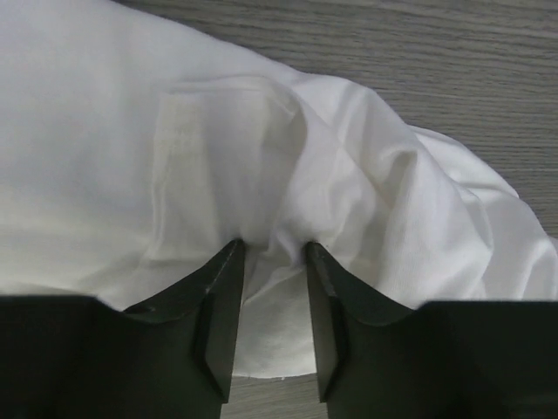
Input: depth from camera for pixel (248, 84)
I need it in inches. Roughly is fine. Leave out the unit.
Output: 5
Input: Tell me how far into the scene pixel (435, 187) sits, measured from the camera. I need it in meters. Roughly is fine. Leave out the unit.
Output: 0.13
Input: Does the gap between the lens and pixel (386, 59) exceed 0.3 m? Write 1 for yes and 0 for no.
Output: 0
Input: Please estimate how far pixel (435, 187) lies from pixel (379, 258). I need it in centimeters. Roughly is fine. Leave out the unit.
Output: 3
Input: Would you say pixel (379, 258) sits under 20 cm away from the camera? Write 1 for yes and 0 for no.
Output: 1
